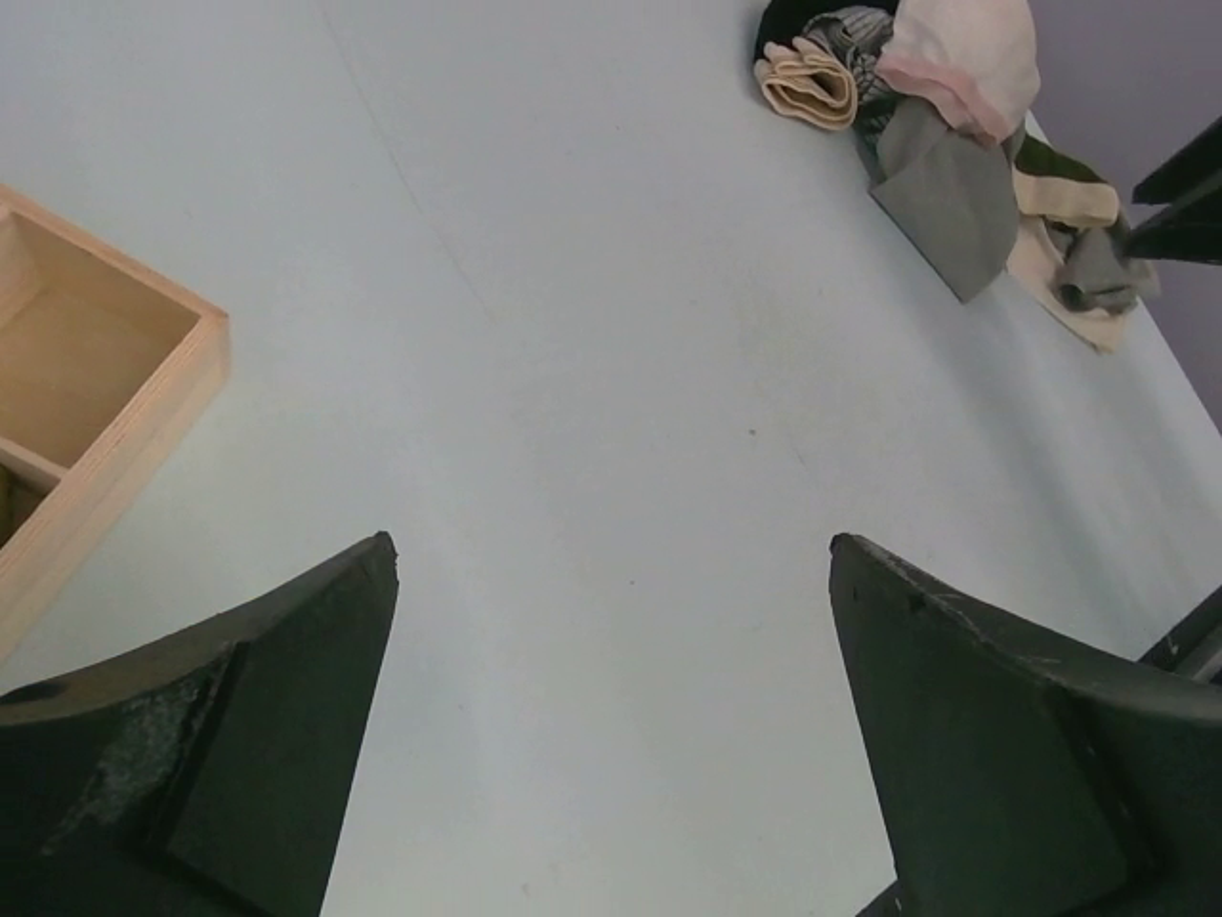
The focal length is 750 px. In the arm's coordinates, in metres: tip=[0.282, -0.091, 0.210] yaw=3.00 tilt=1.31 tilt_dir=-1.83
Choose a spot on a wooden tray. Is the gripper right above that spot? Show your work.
Wooden tray: pixel (111, 354)
Where the gripper would land: (424, 676)
Error right in the image: about -0.139 m
Error up in the image: about 0.118 m
Image right, in the arm's axes = (cos(yaw), sin(yaw)) = (cos(3.00), sin(3.00)) = (-0.990, 0.141)
Image up, in the arm's axes = (-sin(yaw), cos(yaw)) = (-0.141, -0.990)
Move = error right * image right + error up * image up = -0.139 * (-0.990, 0.141) + 0.118 * (-0.141, -0.990) = (0.121, -0.136) m
Goal = tip + move = (0.282, -0.091) + (0.121, -0.136) = (0.403, -0.227) m
Length of the move = sqrt(0.121^2 + (-0.136)^2) = 0.182 m
Lined up (within 0.02 m)? 0.182 >= 0.02, so no
